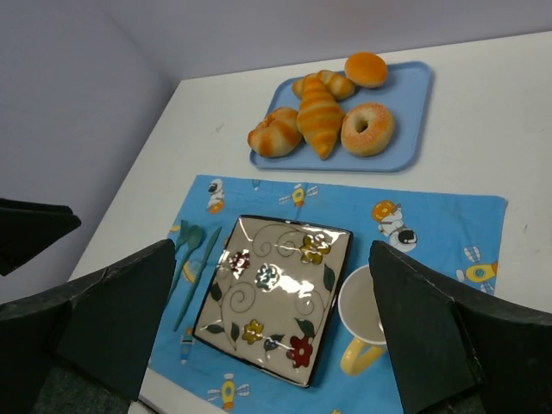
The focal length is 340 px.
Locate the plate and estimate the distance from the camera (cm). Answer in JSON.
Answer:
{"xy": [273, 248], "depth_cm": 52.8}

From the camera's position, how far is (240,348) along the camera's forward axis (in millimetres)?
471

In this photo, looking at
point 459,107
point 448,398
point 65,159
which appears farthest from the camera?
point 65,159

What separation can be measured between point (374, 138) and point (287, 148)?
0.514 feet

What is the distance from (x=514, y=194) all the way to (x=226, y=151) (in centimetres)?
51.2

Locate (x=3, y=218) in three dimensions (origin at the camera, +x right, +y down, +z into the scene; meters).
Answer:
(-0.269, 0.013, 0.323)

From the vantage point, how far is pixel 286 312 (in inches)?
18.53

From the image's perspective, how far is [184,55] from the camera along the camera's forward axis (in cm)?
84.9

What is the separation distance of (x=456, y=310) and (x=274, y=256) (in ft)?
1.489

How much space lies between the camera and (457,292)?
3.40 inches

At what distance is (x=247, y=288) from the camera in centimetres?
51.9

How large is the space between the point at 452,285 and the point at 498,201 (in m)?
0.395

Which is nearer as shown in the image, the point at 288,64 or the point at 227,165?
the point at 227,165

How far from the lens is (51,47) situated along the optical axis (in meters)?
0.730

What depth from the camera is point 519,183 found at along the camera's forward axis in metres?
0.417

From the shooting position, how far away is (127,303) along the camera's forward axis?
106 millimetres

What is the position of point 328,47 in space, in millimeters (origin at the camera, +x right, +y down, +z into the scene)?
(90, -313, 671)

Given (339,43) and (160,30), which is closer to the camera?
(339,43)
